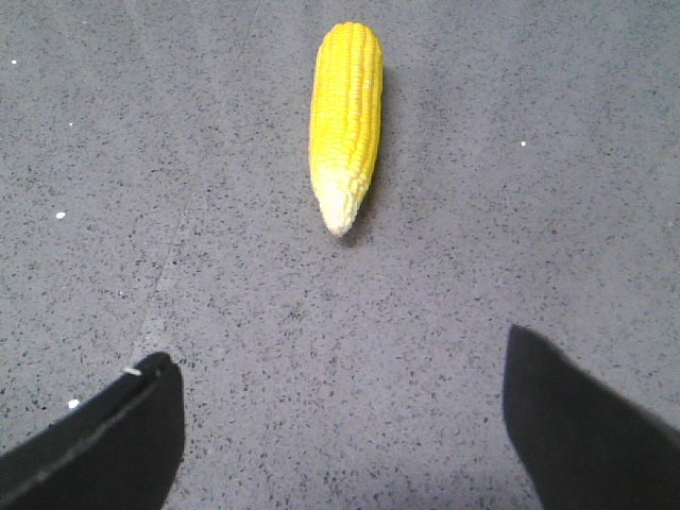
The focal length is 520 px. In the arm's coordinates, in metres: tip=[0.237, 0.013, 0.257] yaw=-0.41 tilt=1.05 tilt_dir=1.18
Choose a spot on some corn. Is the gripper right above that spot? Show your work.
Corn: at (345, 118)
Going straight down, the gripper lands: below the picture
Offset right in the picture ~ -0.001 m
Offset up in the picture ~ 0.223 m
Picture right, in the arm's axes = (cos(yaw), sin(yaw)) = (cos(-0.41), sin(-0.41)) = (0.917, -0.399)
Picture up, in the arm's axes = (-sin(yaw), cos(yaw)) = (0.399, 0.917)
Move = offset right * picture right + offset up * picture up = -0.001 * (0.917, -0.399) + 0.223 * (0.399, 0.917) = (0.088, 0.205) m
New position = tip + move = (0.237, 0.013) + (0.088, 0.205) = (0.325, 0.218) m
Length of the move = sqrt(0.088**2 + 0.205**2) = 0.223 m
Lined up (within 0.02 m)? 0.223 >= 0.02, so no
